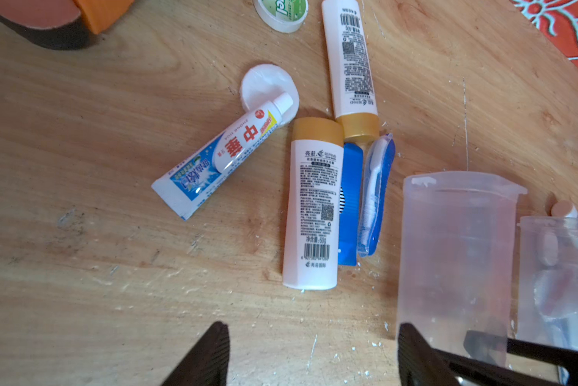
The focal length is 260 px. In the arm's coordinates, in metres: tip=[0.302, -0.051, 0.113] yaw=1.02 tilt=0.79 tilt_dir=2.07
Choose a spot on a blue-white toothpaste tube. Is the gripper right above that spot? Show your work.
Blue-white toothpaste tube: at (186, 186)
Going straight down, the gripper lands at: (256, 293)
Offset right in the image ≈ -0.050 m
Offset up in the image ≈ 0.066 m
Image right, in the arm's axes = (cos(yaw), sin(yaw)) = (cos(1.02), sin(1.02)) = (0.523, 0.852)
Image up, in the arm's axes = (-sin(yaw), cos(yaw)) = (-0.852, 0.523)
Move = offset right · image right + offset up · image up = -0.050 · (0.523, 0.852) + 0.066 · (-0.852, 0.523) = (-0.082, -0.008) m
Target = tip + move = (0.302, -0.051) + (-0.082, -0.008) = (0.220, -0.059) m
Distance to move = √((-0.082)² + (-0.008)²) = 0.082 m
Lined up (within 0.02 m)? 0.082 ≥ 0.02, so no
